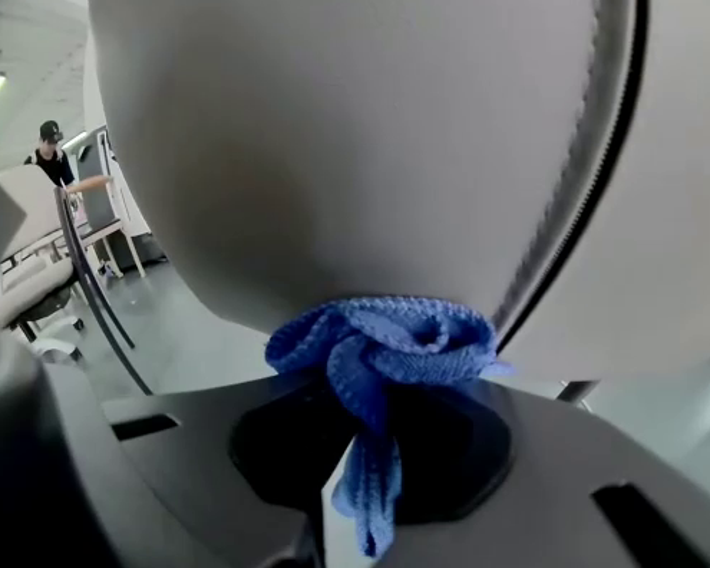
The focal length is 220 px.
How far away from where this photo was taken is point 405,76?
0.087 meters

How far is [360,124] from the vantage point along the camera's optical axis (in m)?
0.106

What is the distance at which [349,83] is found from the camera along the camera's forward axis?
3.65 inches

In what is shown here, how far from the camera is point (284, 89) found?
0.099 meters

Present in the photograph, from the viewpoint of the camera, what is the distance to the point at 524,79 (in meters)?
0.066

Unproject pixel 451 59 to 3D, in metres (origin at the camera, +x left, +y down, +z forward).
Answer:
(-0.048, -0.119, 0.072)

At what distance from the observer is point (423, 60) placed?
0.247 ft

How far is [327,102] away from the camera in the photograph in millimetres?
101

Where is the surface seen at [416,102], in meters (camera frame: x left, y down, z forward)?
(-0.033, -0.101, 0.093)

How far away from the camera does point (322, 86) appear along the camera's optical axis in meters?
0.096

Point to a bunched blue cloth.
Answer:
[383, 339]

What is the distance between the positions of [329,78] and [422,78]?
0.054m
